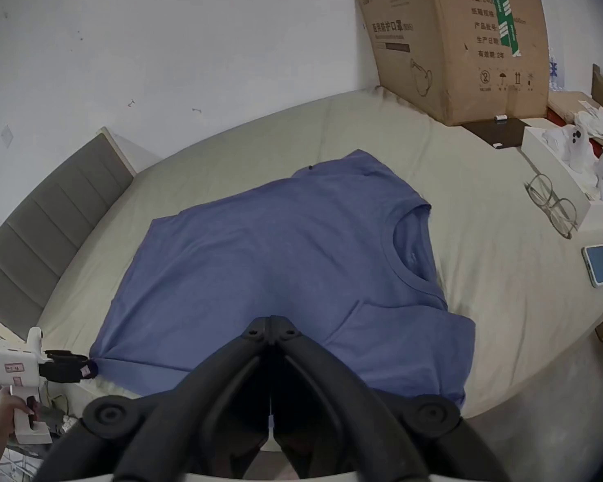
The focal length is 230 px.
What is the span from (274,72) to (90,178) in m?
1.074

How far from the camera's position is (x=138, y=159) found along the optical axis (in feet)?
3.684

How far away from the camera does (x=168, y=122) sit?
3.266 feet

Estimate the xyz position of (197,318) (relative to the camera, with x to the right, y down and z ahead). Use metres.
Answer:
(-0.162, 0.128, 0.332)

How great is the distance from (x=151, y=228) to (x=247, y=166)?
346 mm

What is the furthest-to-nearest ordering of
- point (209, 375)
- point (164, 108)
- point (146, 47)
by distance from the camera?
point (164, 108) → point (146, 47) → point (209, 375)

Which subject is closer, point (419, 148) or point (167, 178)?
point (419, 148)

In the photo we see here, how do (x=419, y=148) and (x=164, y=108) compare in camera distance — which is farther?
(x=164, y=108)

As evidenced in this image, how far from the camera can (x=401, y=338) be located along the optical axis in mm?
244

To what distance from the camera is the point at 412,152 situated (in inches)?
19.07

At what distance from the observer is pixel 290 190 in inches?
19.45

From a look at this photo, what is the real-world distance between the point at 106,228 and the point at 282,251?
854 mm

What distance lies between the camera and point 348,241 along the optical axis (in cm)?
36.4

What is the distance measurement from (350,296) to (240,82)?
3.538ft

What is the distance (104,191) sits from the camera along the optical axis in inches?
35.57

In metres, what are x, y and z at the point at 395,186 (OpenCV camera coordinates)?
(0.182, -0.101, 0.417)

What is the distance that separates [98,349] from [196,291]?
0.267 meters

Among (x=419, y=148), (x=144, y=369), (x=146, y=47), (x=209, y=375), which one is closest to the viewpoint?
(x=209, y=375)

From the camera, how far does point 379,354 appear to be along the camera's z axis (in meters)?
0.239

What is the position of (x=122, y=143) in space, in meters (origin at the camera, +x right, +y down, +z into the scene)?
(-1.071, -0.586, 1.025)

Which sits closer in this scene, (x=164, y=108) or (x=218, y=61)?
(x=218, y=61)

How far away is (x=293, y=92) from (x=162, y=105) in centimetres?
69.2

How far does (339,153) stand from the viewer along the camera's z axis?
561 mm
